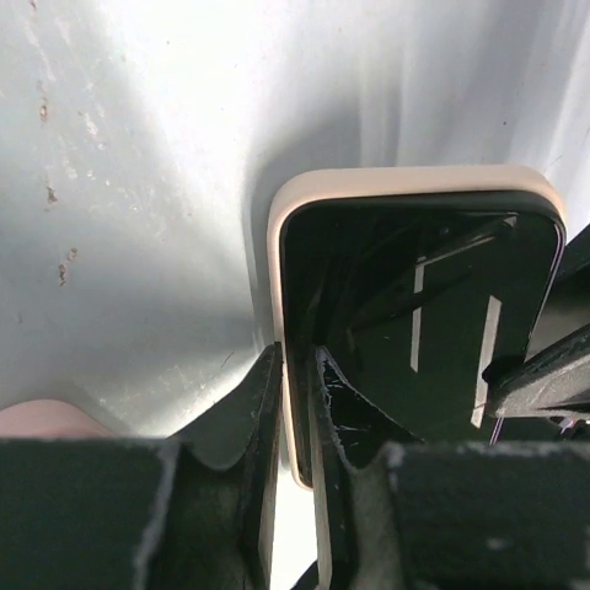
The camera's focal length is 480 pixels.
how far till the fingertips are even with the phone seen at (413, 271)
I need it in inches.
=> 0.3 in
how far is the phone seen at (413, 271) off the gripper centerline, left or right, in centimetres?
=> 3.3 cm right
